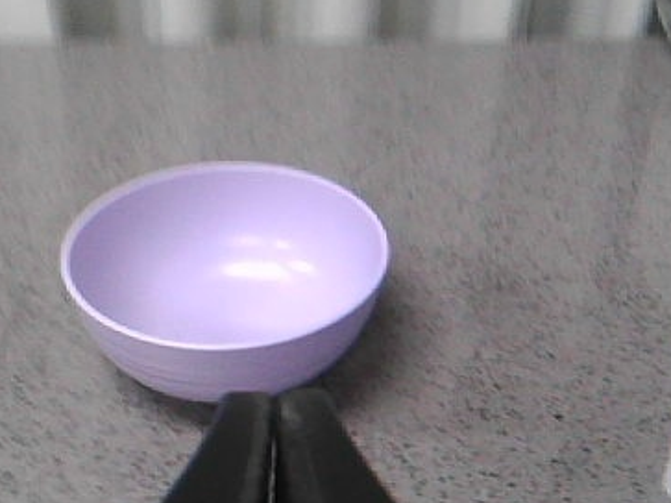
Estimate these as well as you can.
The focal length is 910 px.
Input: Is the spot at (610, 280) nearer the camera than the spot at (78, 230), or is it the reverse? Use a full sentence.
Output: Of the spot at (610, 280) and the spot at (78, 230), the shallower in depth is the spot at (78, 230).
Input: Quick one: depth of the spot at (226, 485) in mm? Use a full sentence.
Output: The scene depth at the spot at (226, 485) is 91 millimetres.
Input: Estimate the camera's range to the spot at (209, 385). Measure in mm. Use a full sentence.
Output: Looking through the camera, the spot at (209, 385) is about 335 millimetres away.
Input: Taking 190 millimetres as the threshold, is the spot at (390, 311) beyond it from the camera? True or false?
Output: True
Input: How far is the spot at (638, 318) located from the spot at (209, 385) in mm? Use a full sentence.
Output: The straight-line distance between the spot at (638, 318) and the spot at (209, 385) is 211 millimetres.
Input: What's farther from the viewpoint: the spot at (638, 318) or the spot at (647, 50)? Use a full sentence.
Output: Of the two, the spot at (638, 318) and the spot at (647, 50), the farther is the spot at (647, 50).
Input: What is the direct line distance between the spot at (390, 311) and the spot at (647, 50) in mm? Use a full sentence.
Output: Between the spot at (390, 311) and the spot at (647, 50), the distance is 396 millimetres.
